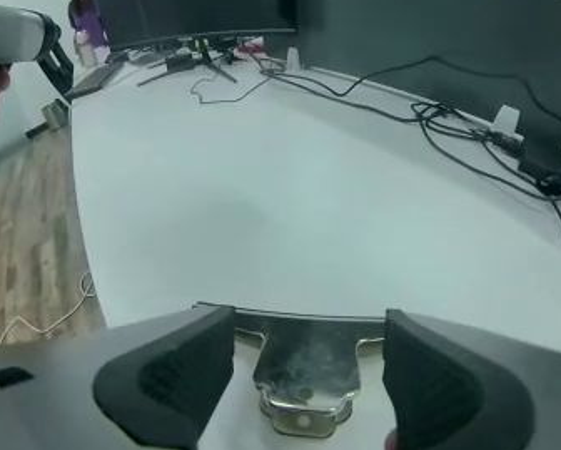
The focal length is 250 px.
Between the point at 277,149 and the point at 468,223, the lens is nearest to the point at 468,223.
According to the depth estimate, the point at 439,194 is 259 millimetres from the camera.
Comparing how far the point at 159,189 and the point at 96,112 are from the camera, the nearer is the point at 159,189.
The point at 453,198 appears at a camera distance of 254 millimetres.
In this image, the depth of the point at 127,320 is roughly 200 millimetres.
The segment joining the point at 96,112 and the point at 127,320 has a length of 584 millimetres.
